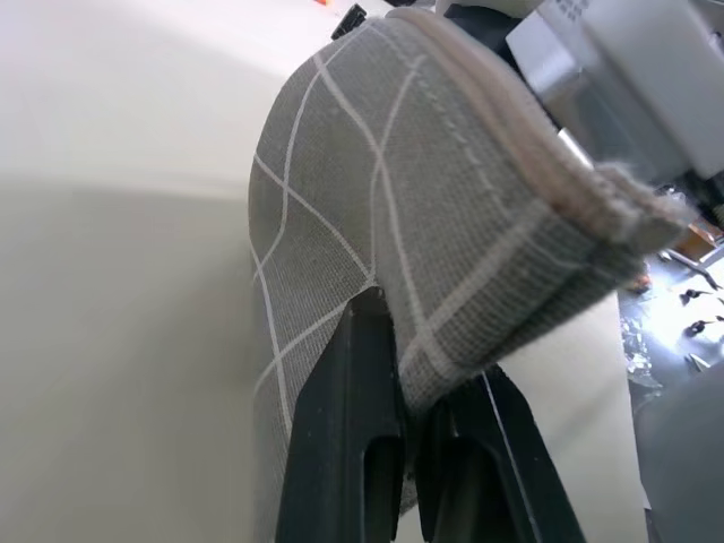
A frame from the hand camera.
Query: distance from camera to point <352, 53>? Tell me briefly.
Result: About 105 mm from the camera.
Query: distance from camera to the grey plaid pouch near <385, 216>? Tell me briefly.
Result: About 80 mm from the camera.
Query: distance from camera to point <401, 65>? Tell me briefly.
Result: About 85 mm from the camera.
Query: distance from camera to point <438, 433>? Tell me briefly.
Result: About 60 mm from the camera.
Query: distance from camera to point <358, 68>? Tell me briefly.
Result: About 100 mm from the camera.
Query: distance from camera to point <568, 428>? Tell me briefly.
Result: About 244 mm from the camera.
